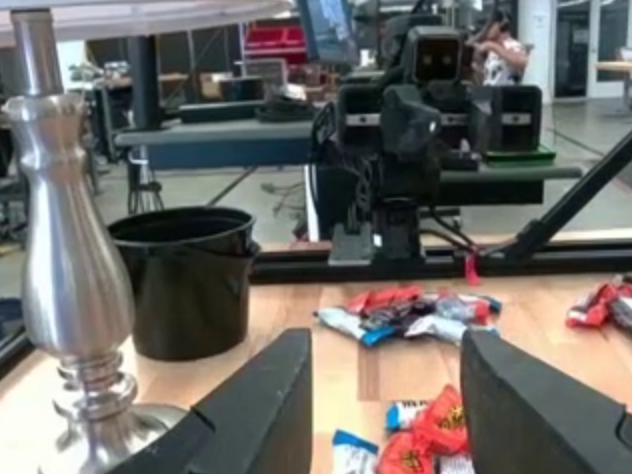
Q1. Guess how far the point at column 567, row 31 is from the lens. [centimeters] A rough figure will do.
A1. It's about 529 centimeters away.

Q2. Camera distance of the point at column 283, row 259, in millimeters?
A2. Estimated at 823 millimeters.

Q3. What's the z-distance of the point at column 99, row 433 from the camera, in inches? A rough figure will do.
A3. Maybe 15 inches.

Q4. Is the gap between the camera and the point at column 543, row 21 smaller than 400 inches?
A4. yes

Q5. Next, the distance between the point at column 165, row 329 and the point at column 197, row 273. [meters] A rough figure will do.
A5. Just about 0.06 meters.

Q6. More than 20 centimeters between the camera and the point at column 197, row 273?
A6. yes

